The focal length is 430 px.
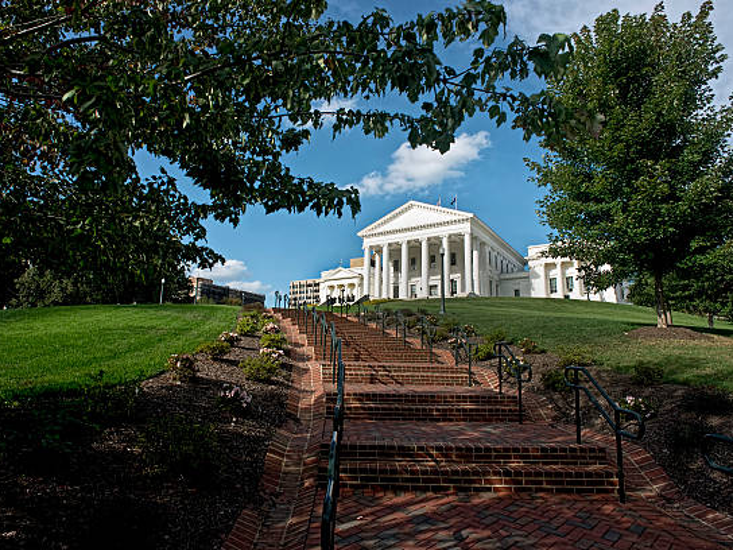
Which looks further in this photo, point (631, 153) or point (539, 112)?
point (631, 153)

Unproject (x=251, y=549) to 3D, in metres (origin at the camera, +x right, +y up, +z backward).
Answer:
(-1.02, -2.41, -3.77)

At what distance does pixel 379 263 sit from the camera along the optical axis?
217ft

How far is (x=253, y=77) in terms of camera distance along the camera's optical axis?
13.5 ft

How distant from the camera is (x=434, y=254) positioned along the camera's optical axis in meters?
68.1

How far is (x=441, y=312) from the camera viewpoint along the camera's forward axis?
2433 centimetres

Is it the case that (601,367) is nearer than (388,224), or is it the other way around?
(601,367)

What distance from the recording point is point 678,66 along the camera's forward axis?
49.8ft

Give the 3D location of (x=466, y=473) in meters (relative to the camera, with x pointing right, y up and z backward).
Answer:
(1.16, -2.30, -5.04)

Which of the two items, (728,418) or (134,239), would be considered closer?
(134,239)

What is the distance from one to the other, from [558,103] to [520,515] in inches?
155

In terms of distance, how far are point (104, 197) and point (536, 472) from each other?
618 cm

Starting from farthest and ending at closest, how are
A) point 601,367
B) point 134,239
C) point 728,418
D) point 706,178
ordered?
point 706,178, point 601,367, point 728,418, point 134,239

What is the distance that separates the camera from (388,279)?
63.4 meters

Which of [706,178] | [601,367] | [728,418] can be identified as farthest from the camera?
[706,178]

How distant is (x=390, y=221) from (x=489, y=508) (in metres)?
61.9

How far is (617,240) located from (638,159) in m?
2.74

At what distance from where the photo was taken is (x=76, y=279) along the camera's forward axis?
19.1ft

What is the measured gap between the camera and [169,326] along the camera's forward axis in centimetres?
1539

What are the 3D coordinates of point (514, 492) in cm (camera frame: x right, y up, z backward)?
(169, -250, -501)

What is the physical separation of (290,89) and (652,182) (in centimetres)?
1308

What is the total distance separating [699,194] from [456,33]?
13.2 metres

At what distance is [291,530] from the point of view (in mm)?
4115
